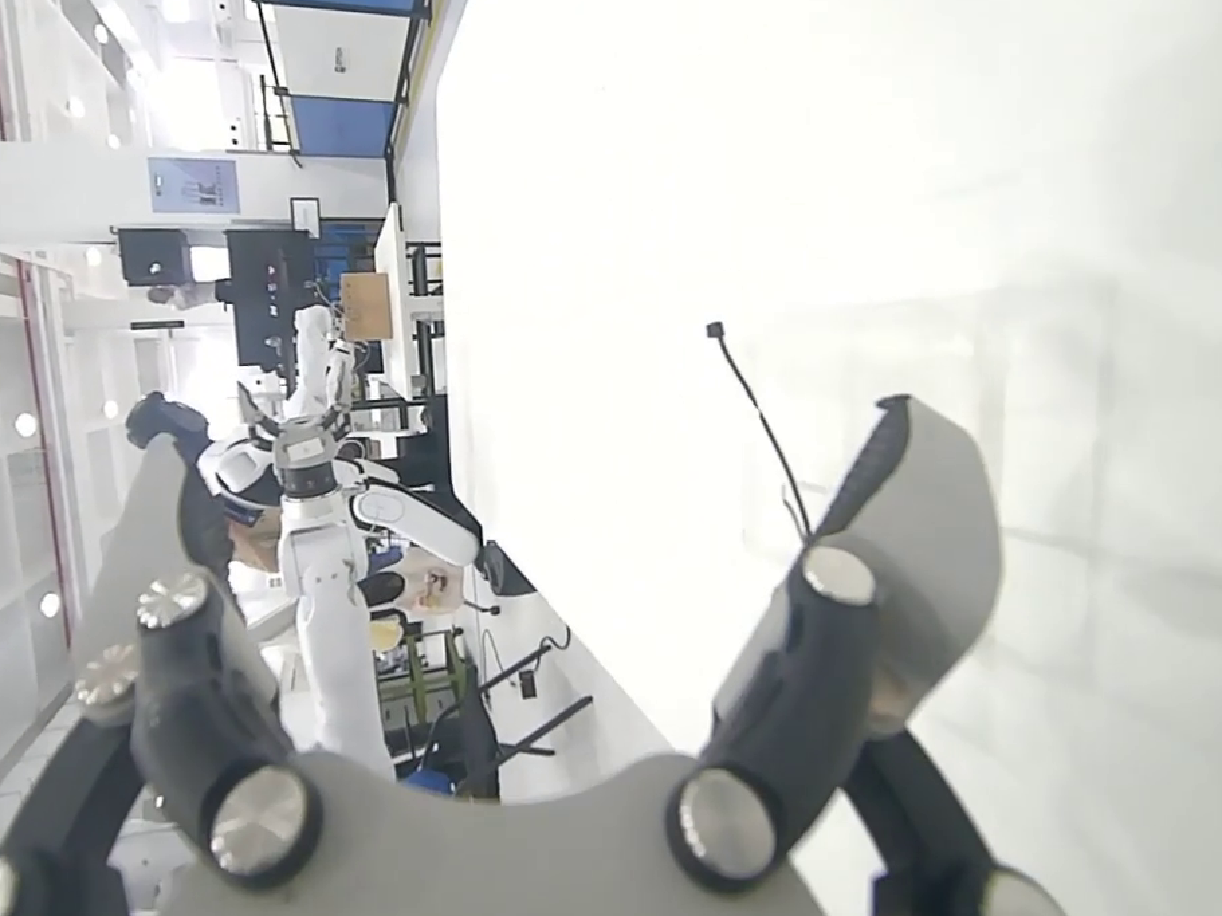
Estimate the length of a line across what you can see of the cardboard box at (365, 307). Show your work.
Actual span ≈ 23.3 cm
Endpoints: (363, 273), (368, 340)
Apparent span = sqrt((368 - 363)^2 + (340 - 273)^2) = 67 px
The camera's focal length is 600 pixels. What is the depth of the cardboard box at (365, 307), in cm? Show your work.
Depth = focal length * actual span / apparent span = 600 * 23.3 / 67 = 208.7 cm
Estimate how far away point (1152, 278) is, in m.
0.11
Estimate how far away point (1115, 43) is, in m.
0.12
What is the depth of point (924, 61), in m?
0.16
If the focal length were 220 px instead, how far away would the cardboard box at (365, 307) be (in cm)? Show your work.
Depth = focal length * actual span / apparent span = 220 * 23.3 / 67 = 76.5 cm
